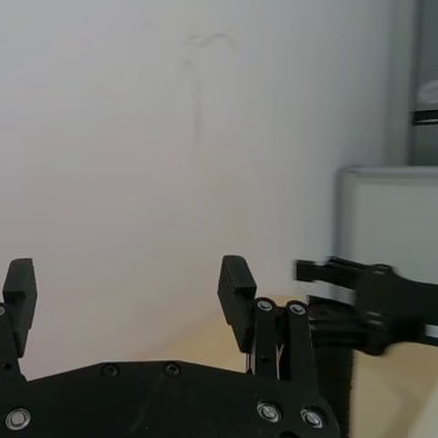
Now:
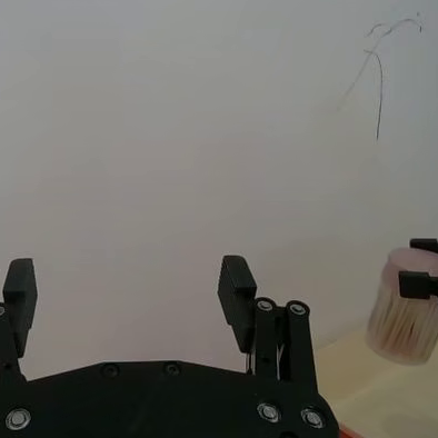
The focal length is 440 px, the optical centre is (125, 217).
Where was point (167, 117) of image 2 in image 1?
out of view
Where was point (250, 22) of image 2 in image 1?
[1, 6]
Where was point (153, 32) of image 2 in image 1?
out of view
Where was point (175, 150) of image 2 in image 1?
out of view
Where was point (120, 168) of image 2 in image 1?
out of view
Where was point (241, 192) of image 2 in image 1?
out of view
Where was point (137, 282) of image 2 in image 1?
out of view
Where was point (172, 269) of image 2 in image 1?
out of view
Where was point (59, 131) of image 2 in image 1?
out of view
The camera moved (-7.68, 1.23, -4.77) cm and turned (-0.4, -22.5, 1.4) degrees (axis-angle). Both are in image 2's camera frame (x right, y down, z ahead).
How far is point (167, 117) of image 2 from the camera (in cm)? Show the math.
In image 1: out of view, so can't triangulate
Depth ≈ 38.6 cm
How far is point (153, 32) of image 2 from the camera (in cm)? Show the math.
In image 1: out of view, so can't triangulate
Depth ≈ 35.8 cm
